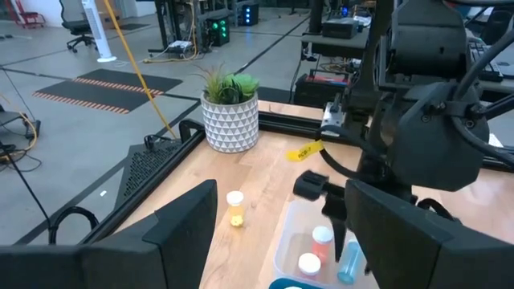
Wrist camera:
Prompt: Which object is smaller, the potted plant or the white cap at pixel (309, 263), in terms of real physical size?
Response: The white cap.

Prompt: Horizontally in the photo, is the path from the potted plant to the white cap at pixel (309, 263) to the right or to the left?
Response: Right.

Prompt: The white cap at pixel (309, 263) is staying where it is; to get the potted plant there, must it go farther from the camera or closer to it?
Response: Closer.

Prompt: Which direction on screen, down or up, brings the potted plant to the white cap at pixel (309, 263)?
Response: Down.

